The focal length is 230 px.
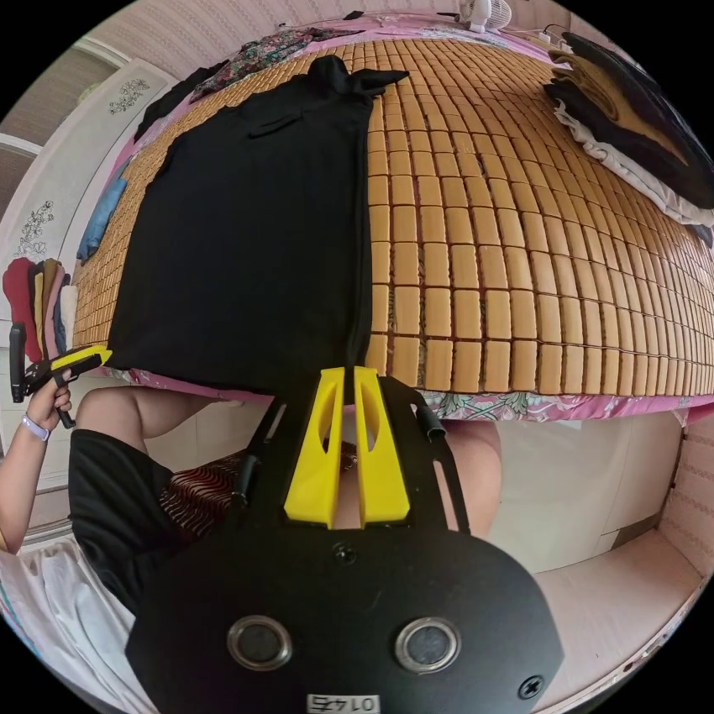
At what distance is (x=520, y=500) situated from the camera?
0.566 m

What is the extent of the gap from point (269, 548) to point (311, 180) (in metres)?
0.276

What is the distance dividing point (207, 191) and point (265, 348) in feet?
0.871

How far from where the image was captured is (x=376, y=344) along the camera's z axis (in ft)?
0.580

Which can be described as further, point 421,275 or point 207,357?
point 207,357

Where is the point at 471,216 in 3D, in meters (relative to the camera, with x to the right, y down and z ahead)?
(0.098, -0.120, 0.167)

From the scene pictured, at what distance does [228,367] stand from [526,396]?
265 mm

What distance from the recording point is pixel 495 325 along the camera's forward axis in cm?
15.7

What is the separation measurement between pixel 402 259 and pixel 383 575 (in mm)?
189

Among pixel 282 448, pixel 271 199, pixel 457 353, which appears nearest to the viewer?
pixel 282 448

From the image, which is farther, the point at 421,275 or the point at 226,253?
the point at 226,253

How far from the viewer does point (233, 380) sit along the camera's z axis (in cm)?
20.3

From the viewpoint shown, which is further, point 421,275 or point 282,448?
point 421,275

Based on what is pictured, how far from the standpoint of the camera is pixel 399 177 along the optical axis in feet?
0.596

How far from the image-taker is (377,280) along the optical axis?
17.9 centimetres

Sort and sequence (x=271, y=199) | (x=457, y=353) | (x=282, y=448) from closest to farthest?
(x=282, y=448) < (x=457, y=353) < (x=271, y=199)

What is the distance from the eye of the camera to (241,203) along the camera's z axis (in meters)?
0.219

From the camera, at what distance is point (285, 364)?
188 millimetres

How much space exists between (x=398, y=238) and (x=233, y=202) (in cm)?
20.5

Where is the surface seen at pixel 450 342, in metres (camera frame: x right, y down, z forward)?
(0.068, -0.011, 0.163)

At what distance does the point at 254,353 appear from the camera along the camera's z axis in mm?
197

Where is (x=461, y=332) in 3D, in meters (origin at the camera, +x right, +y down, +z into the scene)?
(0.076, -0.018, 0.162)

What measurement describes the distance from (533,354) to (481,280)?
68mm
